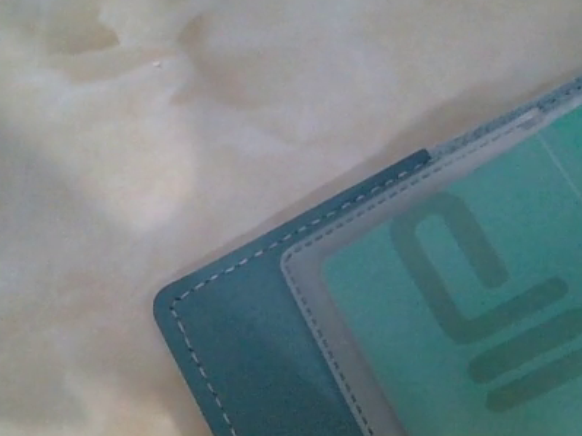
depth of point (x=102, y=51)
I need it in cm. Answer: 11.7 cm
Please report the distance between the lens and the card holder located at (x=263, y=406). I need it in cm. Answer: 10.1 cm
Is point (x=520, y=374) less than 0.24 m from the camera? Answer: yes
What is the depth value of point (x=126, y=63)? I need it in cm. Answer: 11.7 cm
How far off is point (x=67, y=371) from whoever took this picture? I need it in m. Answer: 0.103 m
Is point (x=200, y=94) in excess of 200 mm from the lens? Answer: no
